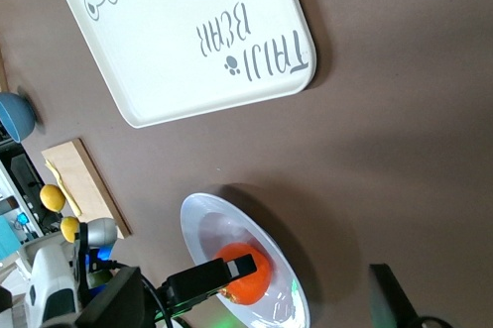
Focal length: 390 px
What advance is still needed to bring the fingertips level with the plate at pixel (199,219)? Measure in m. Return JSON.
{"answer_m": 0.326}
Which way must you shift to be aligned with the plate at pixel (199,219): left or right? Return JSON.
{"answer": "left"}
